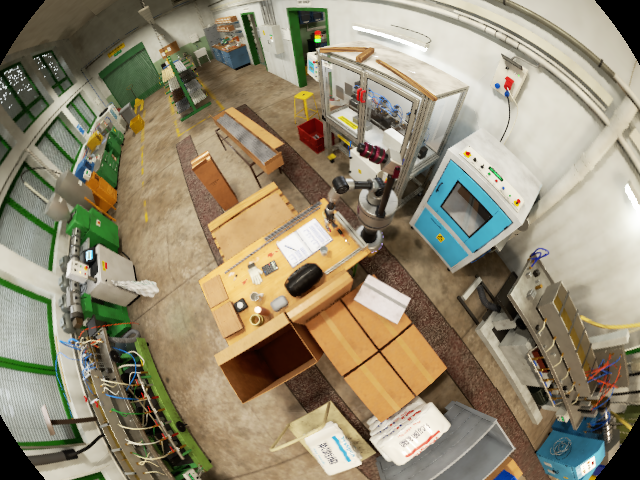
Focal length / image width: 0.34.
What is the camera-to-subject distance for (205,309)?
8.583ft

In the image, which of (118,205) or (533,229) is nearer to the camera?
(533,229)

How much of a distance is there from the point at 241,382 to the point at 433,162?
3.040m

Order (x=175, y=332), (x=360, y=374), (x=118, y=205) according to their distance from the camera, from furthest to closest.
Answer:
(x=118, y=205) > (x=175, y=332) > (x=360, y=374)

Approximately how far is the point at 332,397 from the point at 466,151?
285.8 centimetres

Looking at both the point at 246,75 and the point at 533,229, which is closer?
the point at 533,229

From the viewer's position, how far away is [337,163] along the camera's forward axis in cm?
344.7

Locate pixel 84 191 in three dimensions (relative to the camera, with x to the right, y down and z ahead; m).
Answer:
(-4.770, -0.982, 2.516)

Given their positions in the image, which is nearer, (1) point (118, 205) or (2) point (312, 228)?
(2) point (312, 228)

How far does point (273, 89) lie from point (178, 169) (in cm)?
320.6

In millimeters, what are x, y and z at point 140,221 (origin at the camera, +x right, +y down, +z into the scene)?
(-3602, -371, 3372)

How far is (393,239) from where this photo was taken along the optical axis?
283.3 cm

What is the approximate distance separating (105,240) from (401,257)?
16.352ft

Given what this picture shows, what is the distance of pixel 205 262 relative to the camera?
290.1 cm

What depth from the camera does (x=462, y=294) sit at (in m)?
2.433

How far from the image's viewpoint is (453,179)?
1683 mm

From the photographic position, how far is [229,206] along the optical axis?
3.214 metres

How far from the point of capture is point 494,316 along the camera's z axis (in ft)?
6.823

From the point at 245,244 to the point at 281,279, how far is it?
1054mm

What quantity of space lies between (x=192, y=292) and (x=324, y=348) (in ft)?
7.021

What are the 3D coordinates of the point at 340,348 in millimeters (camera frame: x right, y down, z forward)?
(171, 905, 1676)

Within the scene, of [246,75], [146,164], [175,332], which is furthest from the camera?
[246,75]

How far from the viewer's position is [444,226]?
2.183 meters
